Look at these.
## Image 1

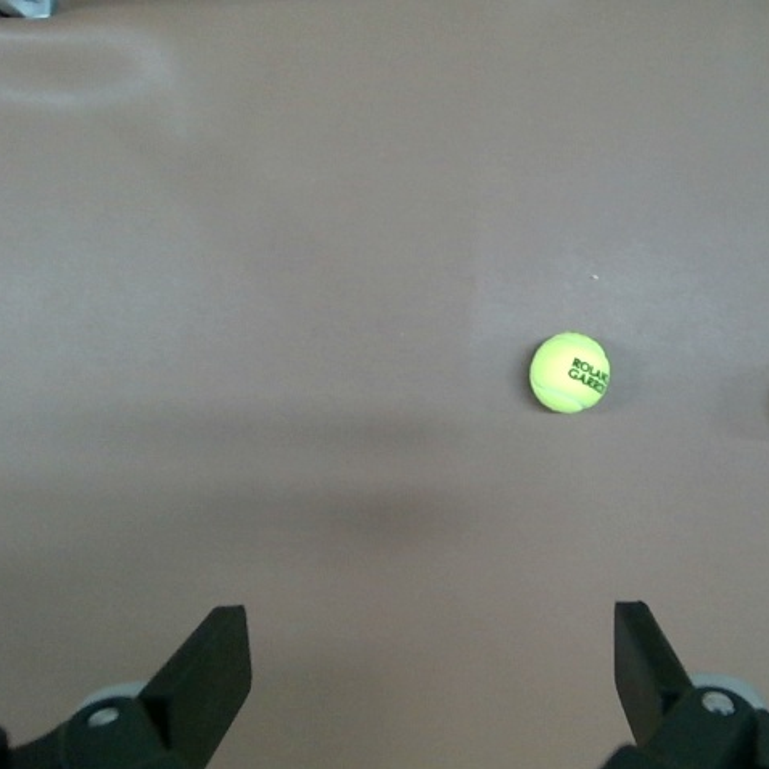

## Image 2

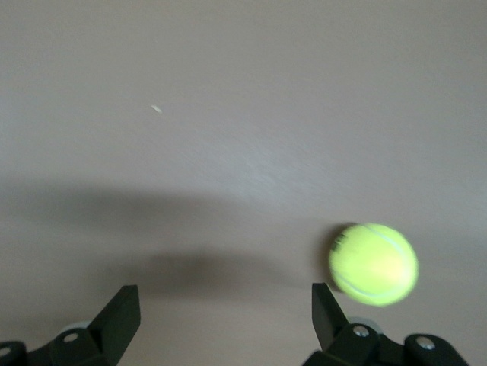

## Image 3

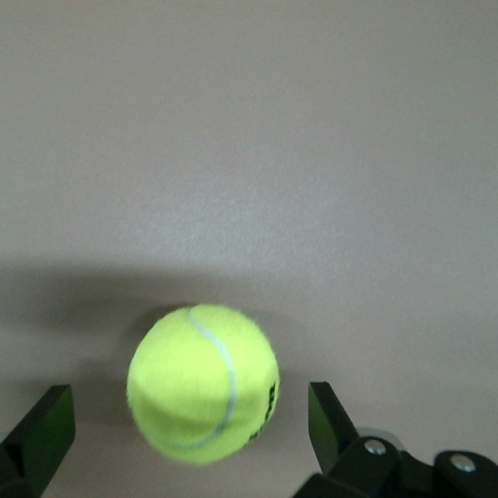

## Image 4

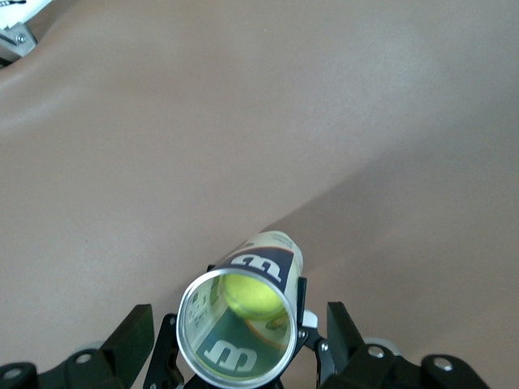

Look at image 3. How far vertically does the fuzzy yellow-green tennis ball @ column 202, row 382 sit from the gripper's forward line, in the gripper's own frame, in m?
0.009 m up
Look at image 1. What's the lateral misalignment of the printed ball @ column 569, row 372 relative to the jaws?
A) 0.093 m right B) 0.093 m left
A)
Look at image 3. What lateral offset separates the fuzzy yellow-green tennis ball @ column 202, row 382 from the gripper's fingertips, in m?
0.005 m right
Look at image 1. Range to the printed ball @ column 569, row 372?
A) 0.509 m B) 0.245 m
A)
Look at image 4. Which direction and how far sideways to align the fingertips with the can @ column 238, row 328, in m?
0.004 m left
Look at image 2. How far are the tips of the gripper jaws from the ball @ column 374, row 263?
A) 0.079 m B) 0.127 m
B)
